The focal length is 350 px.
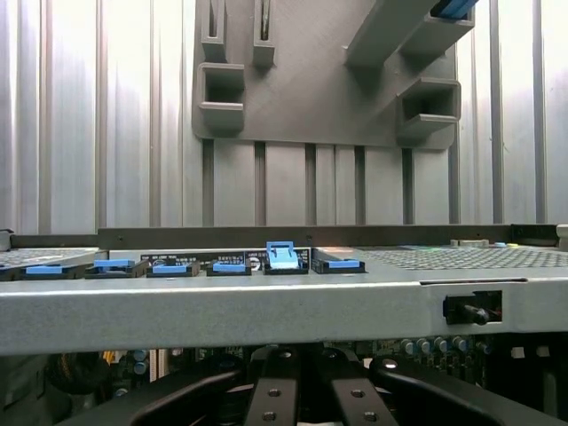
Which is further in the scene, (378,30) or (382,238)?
(382,238)

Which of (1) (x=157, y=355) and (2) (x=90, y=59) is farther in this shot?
(2) (x=90, y=59)

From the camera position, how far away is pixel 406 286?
10.5cm

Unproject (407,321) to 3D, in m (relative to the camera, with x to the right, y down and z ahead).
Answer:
(0.037, 0.031, 0.104)

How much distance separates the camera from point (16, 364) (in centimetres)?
15.4

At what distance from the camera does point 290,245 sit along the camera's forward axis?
14.8 centimetres

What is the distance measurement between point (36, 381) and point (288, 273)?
143 mm

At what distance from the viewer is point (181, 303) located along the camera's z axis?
0.320ft

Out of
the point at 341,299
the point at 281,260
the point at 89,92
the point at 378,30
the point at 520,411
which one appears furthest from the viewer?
the point at 89,92

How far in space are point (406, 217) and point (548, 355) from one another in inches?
5.58

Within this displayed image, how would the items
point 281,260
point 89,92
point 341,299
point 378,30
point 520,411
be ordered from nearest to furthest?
point 520,411 < point 341,299 < point 281,260 < point 378,30 < point 89,92

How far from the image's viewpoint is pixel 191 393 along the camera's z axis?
8.7 cm

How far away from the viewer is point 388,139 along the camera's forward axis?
0.28m

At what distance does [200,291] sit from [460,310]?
0.255ft

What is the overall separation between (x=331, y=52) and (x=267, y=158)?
98mm

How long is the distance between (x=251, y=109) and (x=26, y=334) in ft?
0.70

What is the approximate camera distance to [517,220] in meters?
0.29

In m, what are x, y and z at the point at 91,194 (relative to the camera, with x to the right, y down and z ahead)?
(-0.142, -0.017, 0.257)

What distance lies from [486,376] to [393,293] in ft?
0.74

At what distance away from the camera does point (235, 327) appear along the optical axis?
0.324 ft

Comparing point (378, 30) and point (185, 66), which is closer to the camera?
point (378, 30)

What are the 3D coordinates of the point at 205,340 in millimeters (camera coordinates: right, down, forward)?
(-22, 35, 98)

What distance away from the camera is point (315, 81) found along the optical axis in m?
0.27
